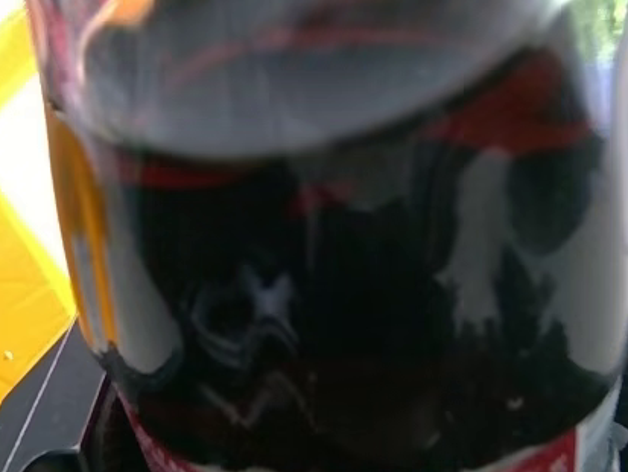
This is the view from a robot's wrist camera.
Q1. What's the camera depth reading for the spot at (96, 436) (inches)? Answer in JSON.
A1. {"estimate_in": 2.3}

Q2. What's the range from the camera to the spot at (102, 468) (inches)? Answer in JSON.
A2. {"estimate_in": 2.3}

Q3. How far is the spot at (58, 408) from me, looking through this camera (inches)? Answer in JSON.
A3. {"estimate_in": 2.3}

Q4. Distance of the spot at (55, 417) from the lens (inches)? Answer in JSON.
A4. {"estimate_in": 2.3}

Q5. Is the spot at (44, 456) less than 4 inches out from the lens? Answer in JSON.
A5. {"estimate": true}

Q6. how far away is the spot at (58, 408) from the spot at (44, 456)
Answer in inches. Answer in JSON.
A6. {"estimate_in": 0.2}

